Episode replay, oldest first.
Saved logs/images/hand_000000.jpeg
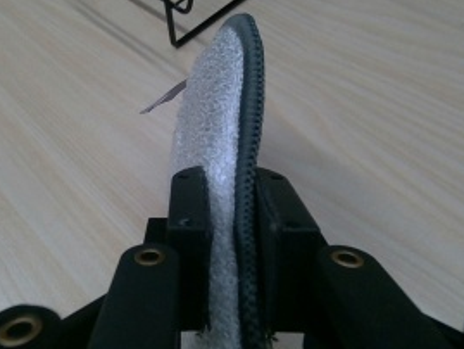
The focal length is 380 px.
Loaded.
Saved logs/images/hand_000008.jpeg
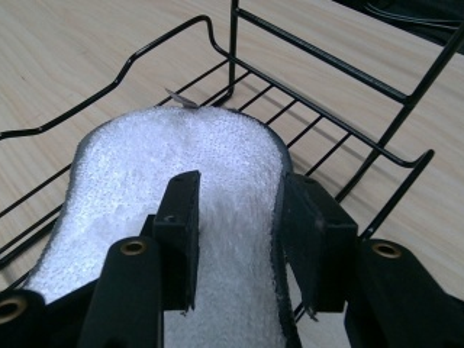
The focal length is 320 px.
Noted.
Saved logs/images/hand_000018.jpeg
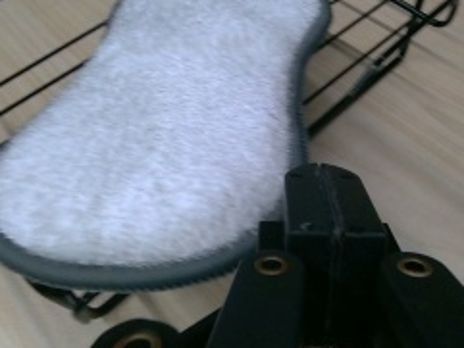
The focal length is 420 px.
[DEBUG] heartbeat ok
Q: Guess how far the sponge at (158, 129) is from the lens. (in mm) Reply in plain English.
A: The camera sees the sponge at (158, 129) at a depth of 142 millimeters.
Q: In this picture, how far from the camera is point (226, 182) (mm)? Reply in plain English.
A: The camera depth at point (226, 182) is 125 millimeters.
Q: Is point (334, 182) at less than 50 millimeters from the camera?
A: no
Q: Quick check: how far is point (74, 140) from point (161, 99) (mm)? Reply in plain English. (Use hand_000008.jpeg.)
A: The segment joining point (74, 140) and point (161, 99) has a length of 67 millimeters.
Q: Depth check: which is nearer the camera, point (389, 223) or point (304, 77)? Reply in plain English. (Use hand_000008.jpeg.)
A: Weighing point (389, 223) against point (304, 77) for camera distance, the nearer is point (389, 223).
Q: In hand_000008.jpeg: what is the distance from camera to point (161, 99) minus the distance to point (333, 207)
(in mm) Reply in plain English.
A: The distance from the camera to point (161, 99) exceeds that to point (333, 207) by 151 millimeters.
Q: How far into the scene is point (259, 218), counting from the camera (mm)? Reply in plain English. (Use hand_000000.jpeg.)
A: The estimated depth of point (259, 218) from the camera is 90 millimeters.
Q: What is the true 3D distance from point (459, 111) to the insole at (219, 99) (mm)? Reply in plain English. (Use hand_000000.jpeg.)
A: The estimated distance from the insole at (219, 99) to point (459, 111) is 169 millimeters.
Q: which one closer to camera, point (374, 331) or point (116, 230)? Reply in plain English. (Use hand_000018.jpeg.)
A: Of point (374, 331) and point (116, 230), nearest the camera position is point (374, 331).
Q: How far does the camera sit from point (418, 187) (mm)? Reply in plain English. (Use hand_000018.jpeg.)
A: The distance between the lens and point (418, 187) is 180 millimeters.
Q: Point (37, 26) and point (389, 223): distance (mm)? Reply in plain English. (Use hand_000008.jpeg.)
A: Taking depth into account, point (37, 26) and point (389, 223) are 328 millimeters apart.
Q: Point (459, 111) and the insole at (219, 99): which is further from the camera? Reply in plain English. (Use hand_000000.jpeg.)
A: Between point (459, 111) and the insole at (219, 99), the one lying at greater depth is point (459, 111).
